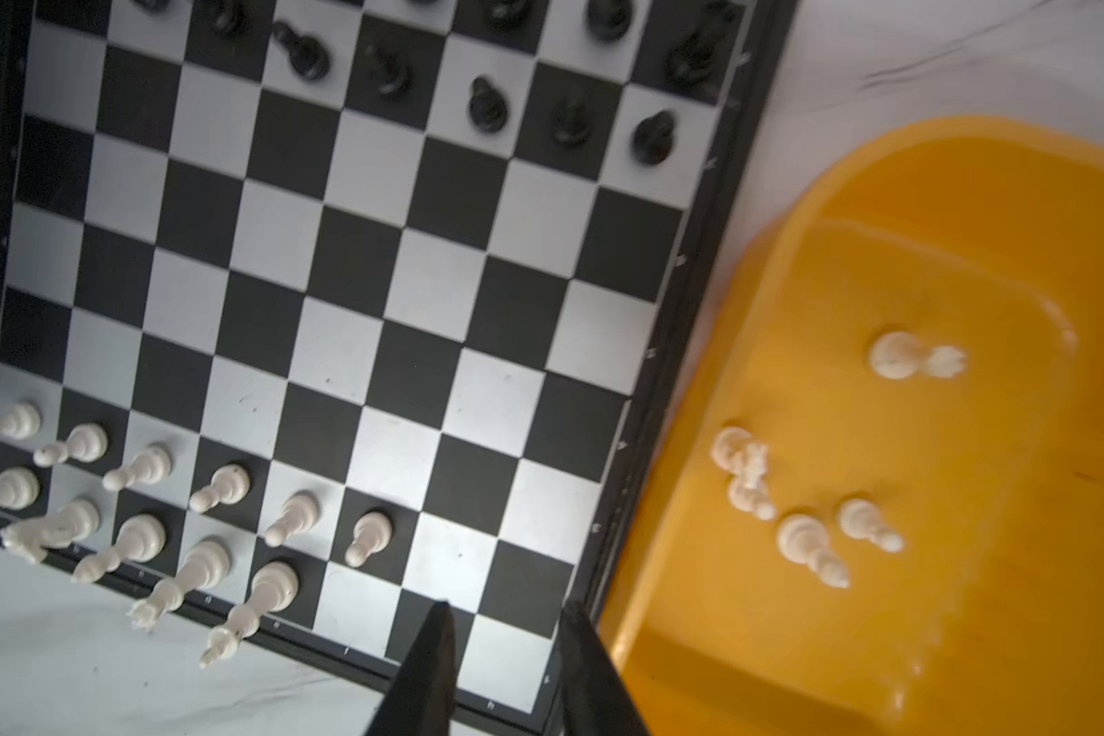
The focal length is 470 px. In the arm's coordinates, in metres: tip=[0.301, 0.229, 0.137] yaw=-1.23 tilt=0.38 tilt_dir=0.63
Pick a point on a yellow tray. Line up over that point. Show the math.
Yellow tray: at (1006, 652)
Going straight down, the gripper lands at: (525, 463)
Gap right in the image ≈ 0.189 m
Gap up in the image ≈ -0.066 m
Image right, in the arm's axes = (cos(yaw), sin(yaw)) = (cos(-1.23), sin(-1.23)) = (0.334, -0.942)
Image up, in the arm's axes = (-sin(yaw), cos(yaw)) = (0.942, 0.334)
Move = gap right * image right + gap up * image up = 0.189 * (0.334, -0.942) + (-0.066) * (0.942, 0.334) = (0.001, -0.200) m
Target = tip + move = (0.301, 0.229) + (0.001, -0.200) = (0.302, 0.029) m
Length of the move = sqrt(0.001^2 + (-0.200)^2) = 0.200 m
Lined up before moving (within 0.02 m)? 0.200 >= 0.02, so no
